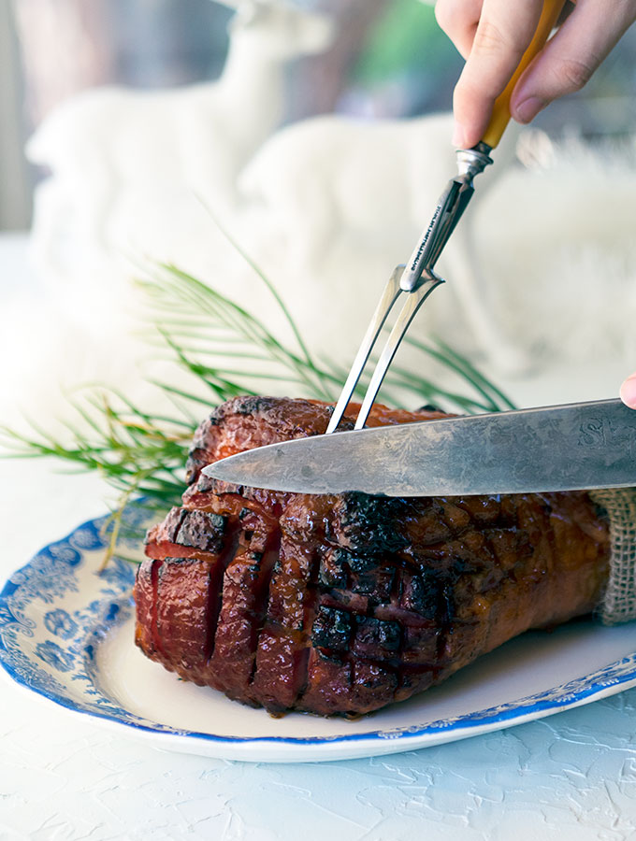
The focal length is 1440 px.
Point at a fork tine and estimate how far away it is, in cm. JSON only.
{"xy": [368, 346], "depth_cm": 64.1}
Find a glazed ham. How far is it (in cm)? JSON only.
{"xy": [352, 577], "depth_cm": 61.1}
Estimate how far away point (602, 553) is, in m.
0.68
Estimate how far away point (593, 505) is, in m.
0.68
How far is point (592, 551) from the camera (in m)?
0.68
